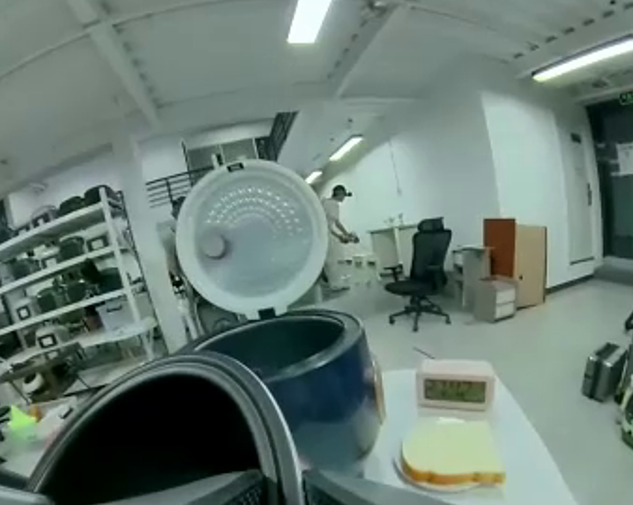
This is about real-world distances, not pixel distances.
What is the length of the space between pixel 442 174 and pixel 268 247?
146.70 inches

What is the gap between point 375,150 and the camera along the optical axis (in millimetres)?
4957

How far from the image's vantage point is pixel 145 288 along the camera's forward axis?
111.36 inches

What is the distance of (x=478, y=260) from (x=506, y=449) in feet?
9.795

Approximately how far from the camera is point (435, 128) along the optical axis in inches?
142.20

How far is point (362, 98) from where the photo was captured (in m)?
3.484

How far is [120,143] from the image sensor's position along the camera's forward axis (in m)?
2.734

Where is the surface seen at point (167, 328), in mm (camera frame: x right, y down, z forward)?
(-1687, 794, 2861)

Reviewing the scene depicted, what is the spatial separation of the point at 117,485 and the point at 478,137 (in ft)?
12.386

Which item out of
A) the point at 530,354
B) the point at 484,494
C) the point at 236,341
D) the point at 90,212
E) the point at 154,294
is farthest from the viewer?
the point at 154,294

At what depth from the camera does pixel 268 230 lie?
20.16 inches

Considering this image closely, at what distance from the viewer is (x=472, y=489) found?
253mm

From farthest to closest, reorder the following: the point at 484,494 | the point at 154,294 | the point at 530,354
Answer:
the point at 154,294, the point at 530,354, the point at 484,494

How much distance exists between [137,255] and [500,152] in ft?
13.367

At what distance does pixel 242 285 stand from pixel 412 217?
13.832 feet

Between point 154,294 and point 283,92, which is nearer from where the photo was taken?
point 154,294

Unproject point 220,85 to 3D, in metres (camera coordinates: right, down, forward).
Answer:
(-0.962, -1.829, 2.879)

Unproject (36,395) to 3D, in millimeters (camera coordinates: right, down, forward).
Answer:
(-2630, 1154, 1675)

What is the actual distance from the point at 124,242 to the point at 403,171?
387.5cm

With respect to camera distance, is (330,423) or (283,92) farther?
(283,92)

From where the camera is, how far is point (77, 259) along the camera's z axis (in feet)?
7.296

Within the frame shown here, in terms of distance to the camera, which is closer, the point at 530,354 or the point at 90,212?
the point at 530,354

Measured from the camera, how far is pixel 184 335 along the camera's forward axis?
2.938 m
